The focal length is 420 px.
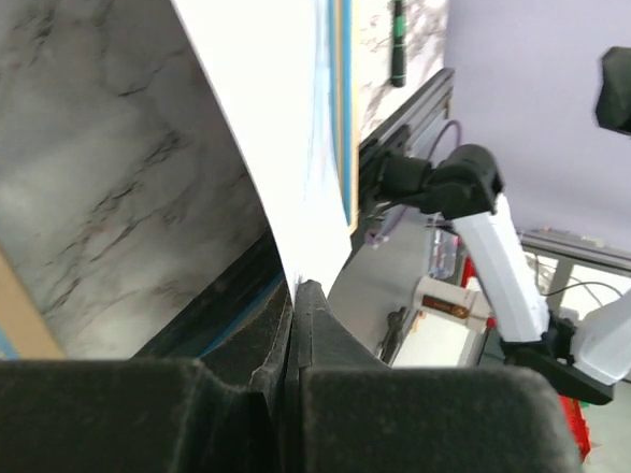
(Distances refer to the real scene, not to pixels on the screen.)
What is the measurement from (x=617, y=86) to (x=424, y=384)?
1.262ft

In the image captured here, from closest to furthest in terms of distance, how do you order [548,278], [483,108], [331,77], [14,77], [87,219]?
[14,77] < [87,219] < [331,77] < [483,108] < [548,278]

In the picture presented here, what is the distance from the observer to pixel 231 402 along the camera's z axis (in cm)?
4.2

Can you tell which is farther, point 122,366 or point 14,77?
point 14,77

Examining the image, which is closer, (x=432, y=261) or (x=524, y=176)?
(x=524, y=176)

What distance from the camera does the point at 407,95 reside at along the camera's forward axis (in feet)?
1.93

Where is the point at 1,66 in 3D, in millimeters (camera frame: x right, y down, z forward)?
(-123, -66, 164)

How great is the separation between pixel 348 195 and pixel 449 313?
0.55 meters

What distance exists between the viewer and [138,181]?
0.765 ft

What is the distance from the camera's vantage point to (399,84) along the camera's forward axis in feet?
1.69

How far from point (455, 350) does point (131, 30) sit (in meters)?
2.90

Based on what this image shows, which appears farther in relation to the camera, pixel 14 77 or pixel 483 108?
pixel 483 108

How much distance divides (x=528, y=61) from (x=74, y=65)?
26.65 inches

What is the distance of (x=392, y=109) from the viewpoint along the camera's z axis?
550 millimetres

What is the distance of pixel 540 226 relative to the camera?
2.685 feet

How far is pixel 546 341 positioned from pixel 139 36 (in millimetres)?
552

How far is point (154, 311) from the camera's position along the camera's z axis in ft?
0.88

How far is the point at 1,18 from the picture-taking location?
16.0 centimetres

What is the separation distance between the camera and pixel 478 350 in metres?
2.73

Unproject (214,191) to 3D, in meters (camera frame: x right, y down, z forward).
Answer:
(-0.070, -0.031, 0.290)

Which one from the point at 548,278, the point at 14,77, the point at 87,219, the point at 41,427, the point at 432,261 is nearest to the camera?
the point at 41,427

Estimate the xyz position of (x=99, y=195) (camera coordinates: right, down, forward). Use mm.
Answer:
(-111, -21, 215)

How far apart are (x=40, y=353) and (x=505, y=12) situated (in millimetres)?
725
